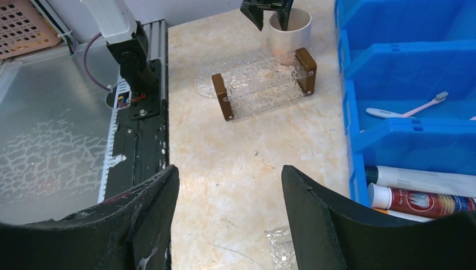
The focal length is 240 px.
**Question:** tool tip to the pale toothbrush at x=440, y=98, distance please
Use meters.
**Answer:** 0.449 metres.

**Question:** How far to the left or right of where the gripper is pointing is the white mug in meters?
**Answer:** 0.108 metres right.

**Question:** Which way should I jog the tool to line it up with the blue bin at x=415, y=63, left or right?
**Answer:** Right.

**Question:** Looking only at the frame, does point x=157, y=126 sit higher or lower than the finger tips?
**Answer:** Higher.

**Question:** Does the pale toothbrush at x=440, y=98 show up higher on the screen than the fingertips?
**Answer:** Yes.

